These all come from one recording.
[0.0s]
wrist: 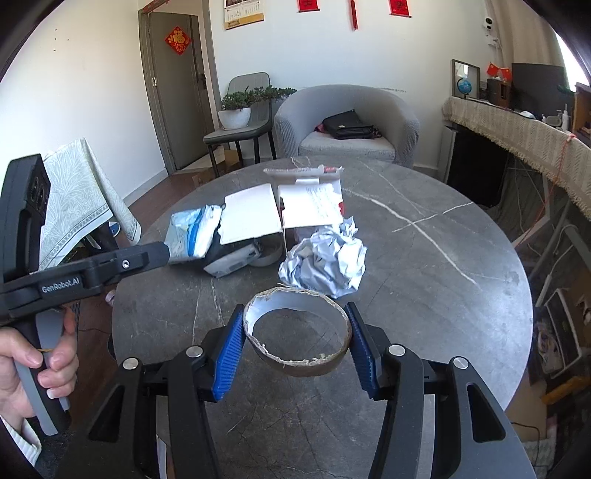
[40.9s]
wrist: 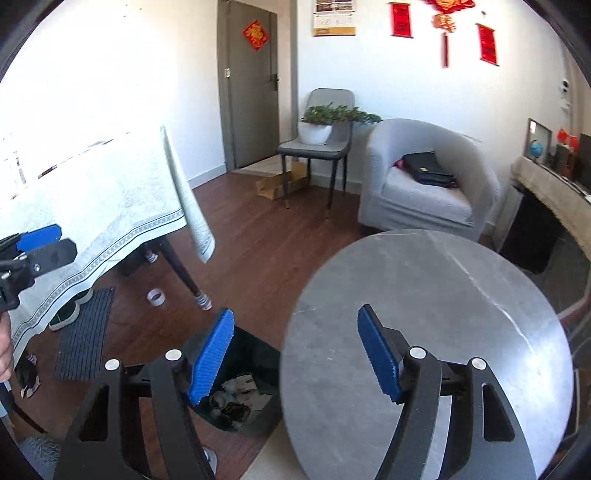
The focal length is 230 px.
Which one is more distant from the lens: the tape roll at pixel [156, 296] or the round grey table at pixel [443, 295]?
the tape roll
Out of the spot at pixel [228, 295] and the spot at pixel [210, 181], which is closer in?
the spot at pixel [228, 295]
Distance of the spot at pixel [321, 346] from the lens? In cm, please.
21.5cm
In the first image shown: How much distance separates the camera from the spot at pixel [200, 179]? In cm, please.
169.1cm
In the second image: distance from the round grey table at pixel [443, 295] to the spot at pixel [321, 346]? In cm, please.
18.4cm
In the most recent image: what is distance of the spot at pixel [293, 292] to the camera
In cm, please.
94.9cm
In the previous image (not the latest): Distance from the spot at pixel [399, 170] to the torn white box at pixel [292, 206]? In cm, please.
26.7cm
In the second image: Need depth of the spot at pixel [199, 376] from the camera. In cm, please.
6.8cm
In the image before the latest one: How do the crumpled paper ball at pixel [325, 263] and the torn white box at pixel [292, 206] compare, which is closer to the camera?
the crumpled paper ball
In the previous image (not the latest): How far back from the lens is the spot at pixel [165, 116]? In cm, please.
180.1cm
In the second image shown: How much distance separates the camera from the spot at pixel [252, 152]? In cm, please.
242.2cm
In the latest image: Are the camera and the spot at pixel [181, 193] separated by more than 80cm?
no
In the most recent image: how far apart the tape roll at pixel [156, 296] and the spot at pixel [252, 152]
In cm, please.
204.1cm
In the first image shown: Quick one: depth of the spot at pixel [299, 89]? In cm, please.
132.6cm
